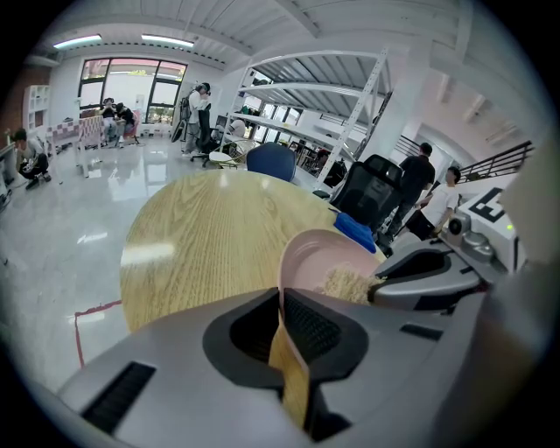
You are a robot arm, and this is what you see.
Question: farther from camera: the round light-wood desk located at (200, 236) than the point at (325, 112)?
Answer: No.

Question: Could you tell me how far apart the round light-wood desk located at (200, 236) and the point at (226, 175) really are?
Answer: approx 0.229 m

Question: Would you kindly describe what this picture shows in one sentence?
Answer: A wide-angle view from a gripper shows a round wooden table with a pink dish on it, in a bright, spacious room with chairs, metal shelving and several people in the background.

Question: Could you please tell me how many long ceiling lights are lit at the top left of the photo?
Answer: Two lights

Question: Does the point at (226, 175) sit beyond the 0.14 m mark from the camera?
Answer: Yes.

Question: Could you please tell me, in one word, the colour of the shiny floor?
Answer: White

